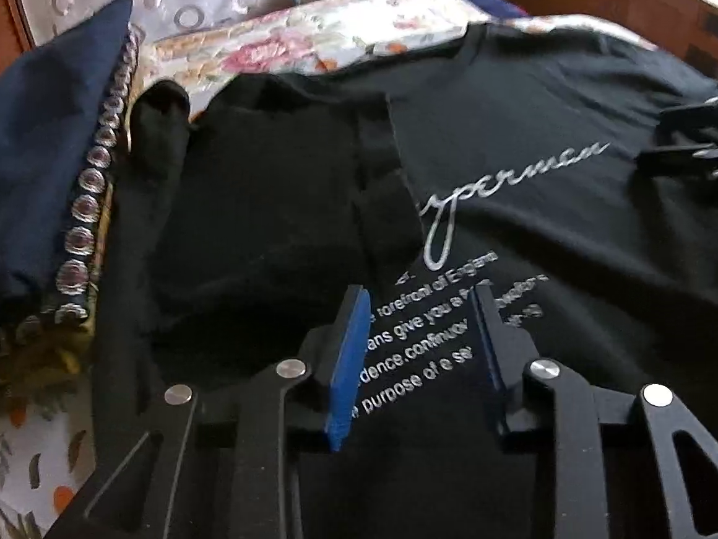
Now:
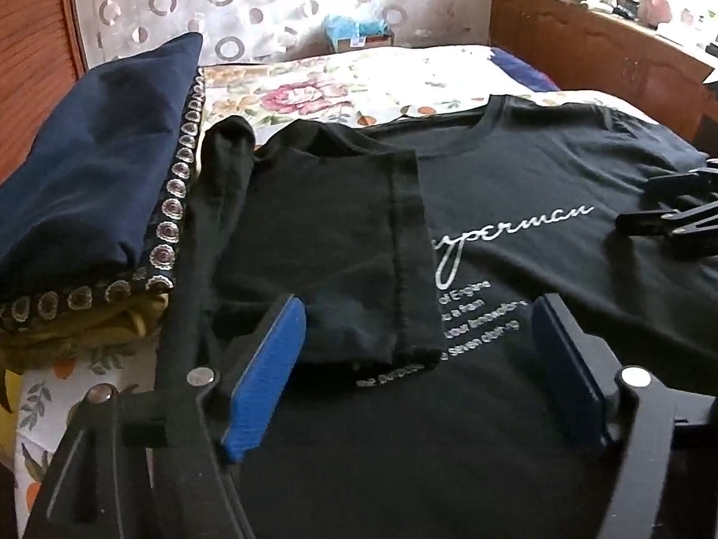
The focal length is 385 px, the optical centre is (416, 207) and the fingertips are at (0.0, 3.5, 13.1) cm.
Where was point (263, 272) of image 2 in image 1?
[205, 270]
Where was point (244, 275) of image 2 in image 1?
[184, 276]
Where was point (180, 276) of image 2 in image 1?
[108, 292]
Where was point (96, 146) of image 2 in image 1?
[12, 148]
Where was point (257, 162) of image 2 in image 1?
[195, 130]
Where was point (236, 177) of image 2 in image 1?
[167, 153]
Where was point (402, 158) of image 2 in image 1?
[368, 102]
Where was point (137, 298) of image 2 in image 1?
[55, 334]
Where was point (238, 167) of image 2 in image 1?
[169, 140]
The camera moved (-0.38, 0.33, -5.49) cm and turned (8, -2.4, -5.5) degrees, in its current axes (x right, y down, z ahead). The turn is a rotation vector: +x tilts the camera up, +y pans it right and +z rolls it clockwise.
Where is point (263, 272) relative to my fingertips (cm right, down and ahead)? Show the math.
Match in image 1: (205, 270)
Lens distortion: too large to triangulate
Depth ≈ 20.3 cm
Right of the camera ≈ -8.7 cm
Down from the camera ≈ 3.7 cm
From the fingertips = (right, down, depth) - fingertips = (-8.7, 3.7, 20.3) - (0.0, 3.5, 13.1) = (-8.7, 0.2, 7.2) cm
Between the fingers? no
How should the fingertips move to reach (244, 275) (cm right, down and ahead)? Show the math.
Match in image 1: (184, 276)
Lens distortion: too large to triangulate
Depth ≈ 20.0 cm
Right of the camera ≈ -9.7 cm
Down from the camera ≈ 3.8 cm
From the fingertips = (right, down, depth) - fingertips = (-9.7, 3.8, 20.0) - (0.0, 3.5, 13.1) = (-9.7, 0.3, 6.9) cm
Between the fingers? no
